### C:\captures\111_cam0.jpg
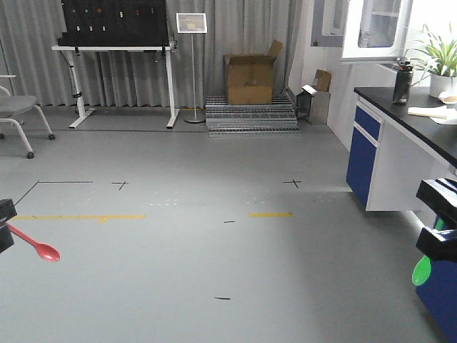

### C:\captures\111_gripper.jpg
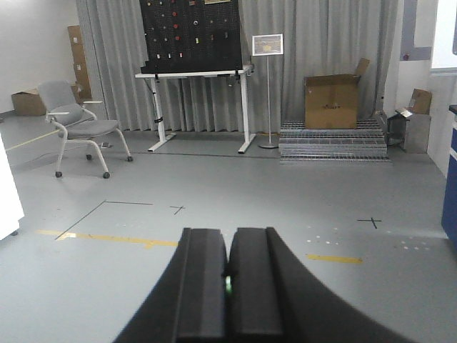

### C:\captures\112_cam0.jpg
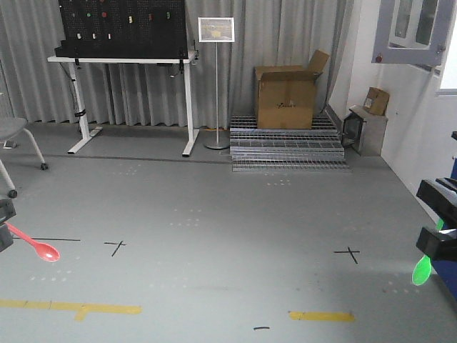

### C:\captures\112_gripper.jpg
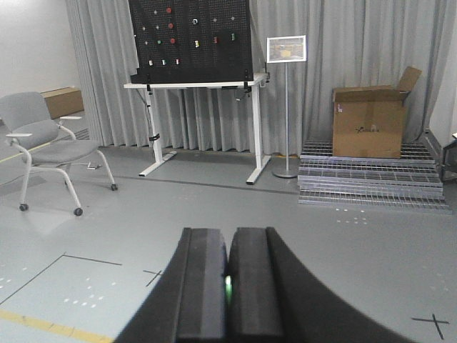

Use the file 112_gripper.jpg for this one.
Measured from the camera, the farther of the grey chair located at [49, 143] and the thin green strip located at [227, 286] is the grey chair.
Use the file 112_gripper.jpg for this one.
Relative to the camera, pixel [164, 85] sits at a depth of 285 cm.
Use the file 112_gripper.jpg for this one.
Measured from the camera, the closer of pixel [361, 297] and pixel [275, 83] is pixel [361, 297].
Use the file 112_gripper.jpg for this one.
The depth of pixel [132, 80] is 298 cm.
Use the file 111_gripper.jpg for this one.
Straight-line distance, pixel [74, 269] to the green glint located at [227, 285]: 209 cm.
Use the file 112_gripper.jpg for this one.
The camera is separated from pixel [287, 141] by 297 cm.
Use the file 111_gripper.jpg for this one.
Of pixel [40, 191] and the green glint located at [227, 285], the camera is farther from pixel [40, 191].
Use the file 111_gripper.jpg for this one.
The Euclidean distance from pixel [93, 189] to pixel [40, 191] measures 46 cm.
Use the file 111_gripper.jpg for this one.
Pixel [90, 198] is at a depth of 279 cm.
